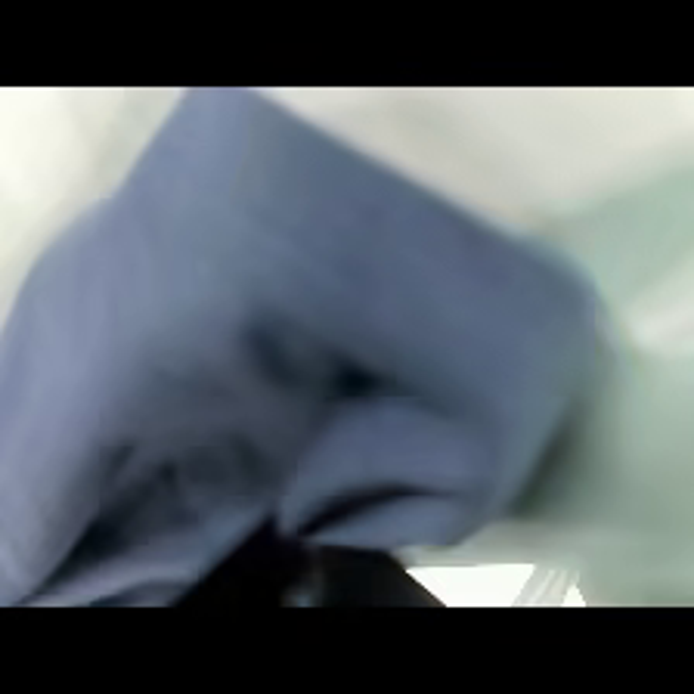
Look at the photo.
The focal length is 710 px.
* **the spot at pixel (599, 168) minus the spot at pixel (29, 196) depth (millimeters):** -92
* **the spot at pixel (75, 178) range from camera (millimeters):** 190
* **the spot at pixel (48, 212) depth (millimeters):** 202
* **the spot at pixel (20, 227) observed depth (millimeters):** 213
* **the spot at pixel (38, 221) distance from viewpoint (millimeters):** 207
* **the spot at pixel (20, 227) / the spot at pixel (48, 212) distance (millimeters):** 16
